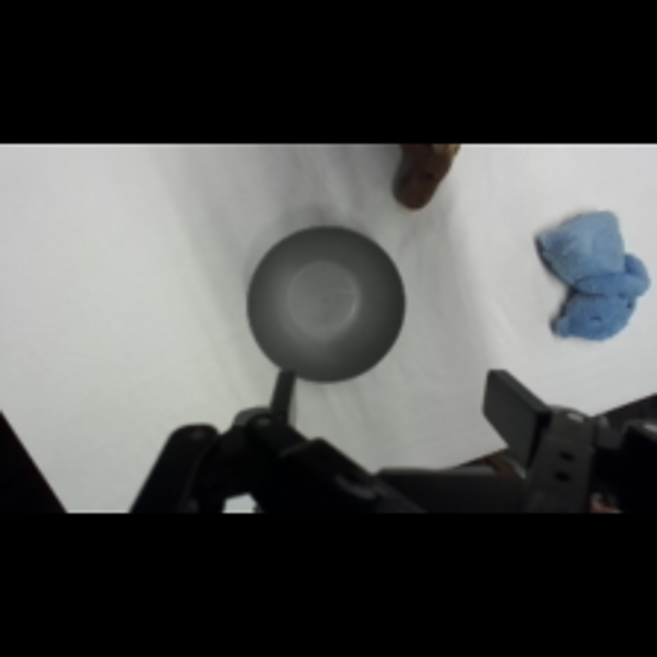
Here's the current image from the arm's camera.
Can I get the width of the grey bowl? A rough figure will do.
For the grey bowl, the width is 174 mm.
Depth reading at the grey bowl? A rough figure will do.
Relative to the camera, the grey bowl sits at a depth of 449 mm.
